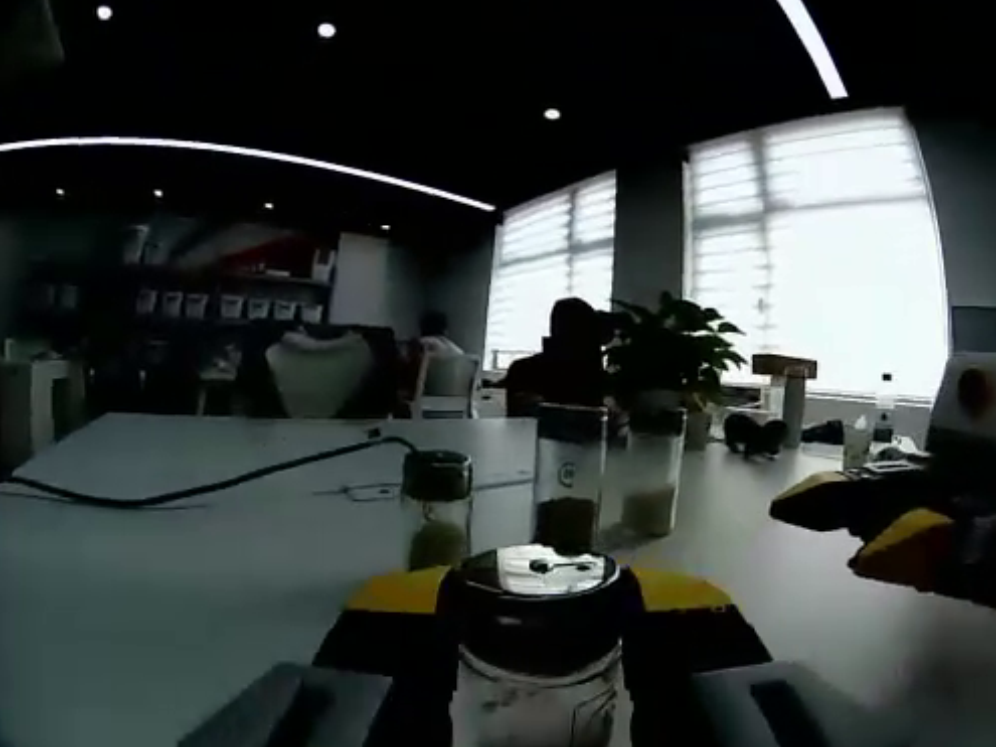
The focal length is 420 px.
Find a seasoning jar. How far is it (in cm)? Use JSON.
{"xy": [572, 431], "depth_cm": 30.6}
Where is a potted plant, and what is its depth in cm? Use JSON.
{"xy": [671, 355], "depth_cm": 93.4}
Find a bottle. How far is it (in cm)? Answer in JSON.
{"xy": [884, 407], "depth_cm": 86.4}
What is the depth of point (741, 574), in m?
0.286
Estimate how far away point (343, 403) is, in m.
1.028
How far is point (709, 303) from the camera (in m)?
2.597
